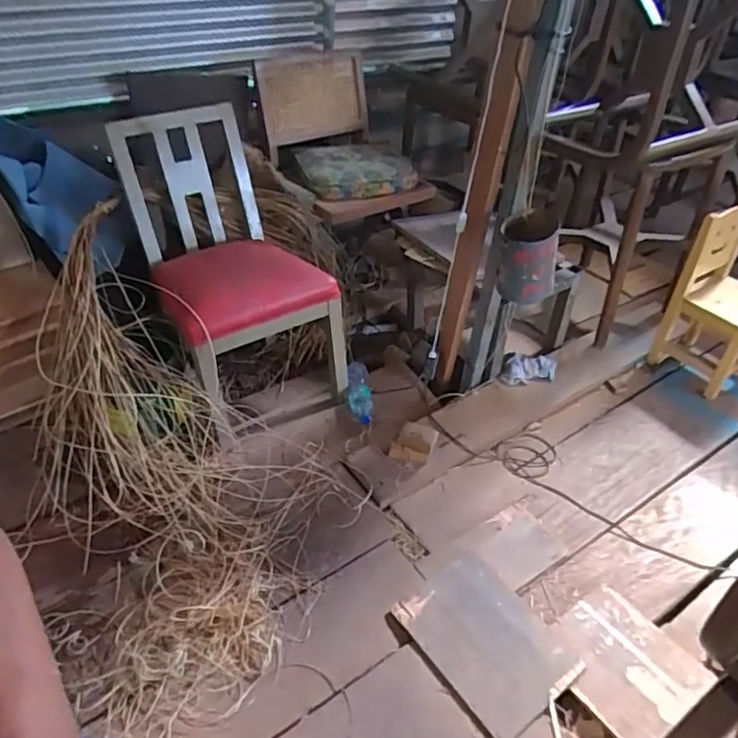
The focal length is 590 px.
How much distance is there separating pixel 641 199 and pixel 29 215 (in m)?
2.030

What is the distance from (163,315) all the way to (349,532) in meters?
0.820

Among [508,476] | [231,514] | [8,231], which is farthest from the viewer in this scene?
[8,231]

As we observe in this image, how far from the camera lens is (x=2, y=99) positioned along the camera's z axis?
2087mm

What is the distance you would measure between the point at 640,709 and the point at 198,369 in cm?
137.5

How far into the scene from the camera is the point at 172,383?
1644mm

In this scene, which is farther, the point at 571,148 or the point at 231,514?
the point at 571,148

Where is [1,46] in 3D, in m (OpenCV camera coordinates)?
(-1.239, -1.082, 2.007)

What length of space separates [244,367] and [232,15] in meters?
1.290

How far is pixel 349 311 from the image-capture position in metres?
2.395

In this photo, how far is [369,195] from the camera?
2260 millimetres

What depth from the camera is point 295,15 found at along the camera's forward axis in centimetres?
249.1

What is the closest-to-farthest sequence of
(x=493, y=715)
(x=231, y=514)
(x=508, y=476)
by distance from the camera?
1. (x=493, y=715)
2. (x=231, y=514)
3. (x=508, y=476)

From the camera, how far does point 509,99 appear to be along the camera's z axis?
4.945 feet

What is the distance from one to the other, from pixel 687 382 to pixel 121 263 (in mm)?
1973

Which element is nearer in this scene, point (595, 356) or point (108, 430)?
point (108, 430)

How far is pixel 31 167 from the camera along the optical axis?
2.102m

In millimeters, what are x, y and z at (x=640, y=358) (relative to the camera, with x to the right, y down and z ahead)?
(990, -35, 2172)

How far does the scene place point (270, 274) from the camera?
181.7 centimetres

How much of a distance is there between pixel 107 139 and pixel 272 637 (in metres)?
1.666

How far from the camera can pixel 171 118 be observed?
6.361 ft

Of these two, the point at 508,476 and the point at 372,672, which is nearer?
the point at 372,672

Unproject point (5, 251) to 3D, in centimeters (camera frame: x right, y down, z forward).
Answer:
(-122.8, -39.2, 198.1)
